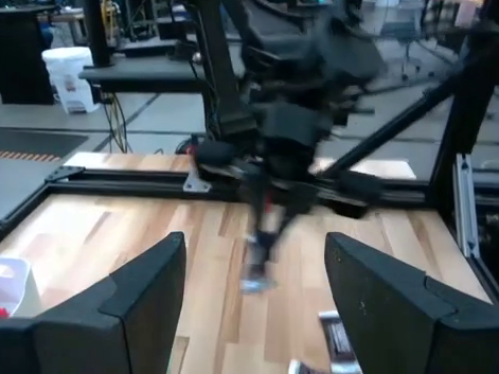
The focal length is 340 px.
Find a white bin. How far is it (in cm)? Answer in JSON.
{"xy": [66, 59], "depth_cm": 335.6}
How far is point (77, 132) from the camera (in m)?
3.317
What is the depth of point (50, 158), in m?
2.887
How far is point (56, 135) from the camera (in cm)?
329.1
